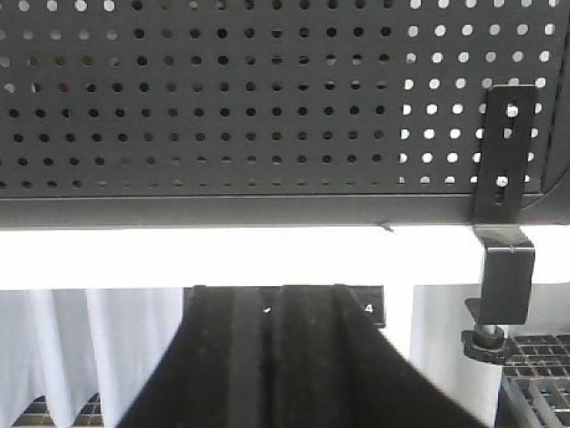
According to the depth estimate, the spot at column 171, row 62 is 36.9 centimetres from the camera.
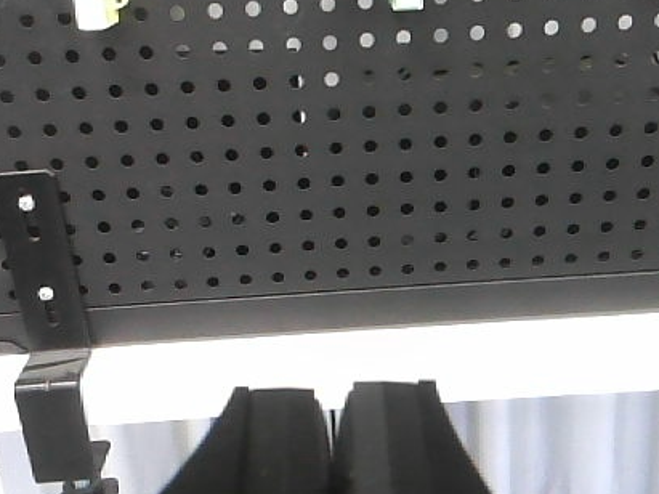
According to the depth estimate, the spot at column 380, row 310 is 39.5 centimetres from the camera.
